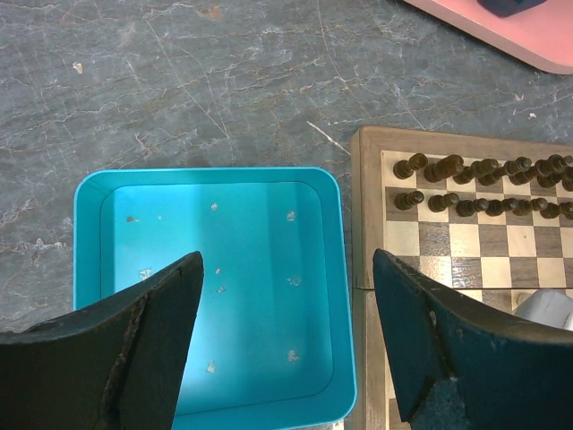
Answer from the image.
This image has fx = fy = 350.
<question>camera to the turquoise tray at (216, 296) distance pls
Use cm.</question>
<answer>About 28.8 cm from the camera.</answer>
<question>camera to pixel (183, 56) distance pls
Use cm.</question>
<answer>About 31.1 cm from the camera.</answer>
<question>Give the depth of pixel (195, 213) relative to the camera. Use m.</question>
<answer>The depth is 0.293 m.</answer>
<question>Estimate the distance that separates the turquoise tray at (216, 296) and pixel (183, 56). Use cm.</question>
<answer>That's roughly 21.2 cm.</answer>
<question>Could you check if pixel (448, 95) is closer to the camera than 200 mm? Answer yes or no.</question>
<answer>no</answer>
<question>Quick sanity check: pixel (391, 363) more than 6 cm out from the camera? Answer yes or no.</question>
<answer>yes</answer>
